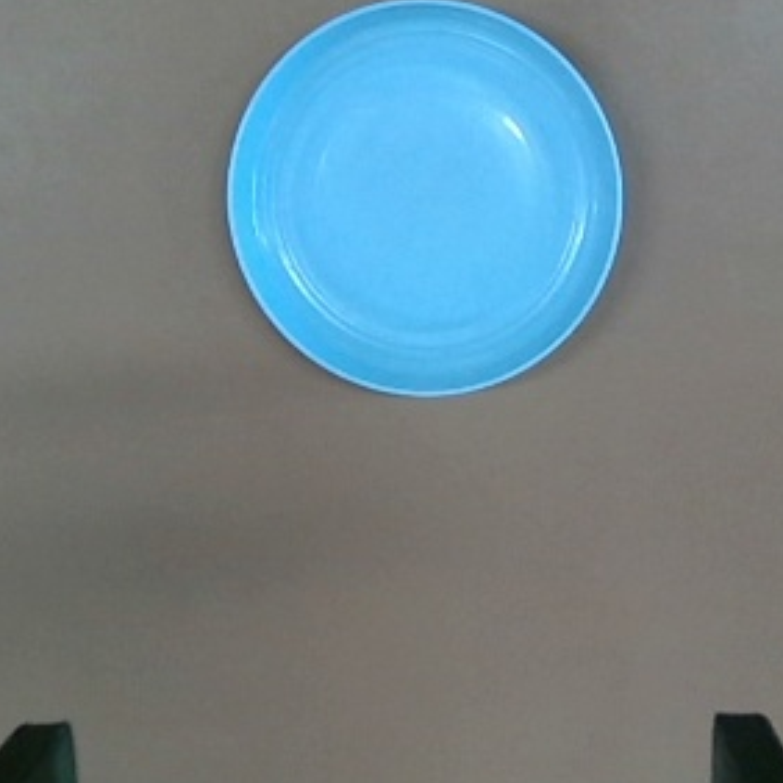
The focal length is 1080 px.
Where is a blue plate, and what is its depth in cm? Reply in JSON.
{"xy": [423, 198], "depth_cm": 55.5}
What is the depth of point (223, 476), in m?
0.586
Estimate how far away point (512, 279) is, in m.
0.560
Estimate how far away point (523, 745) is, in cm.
60.8
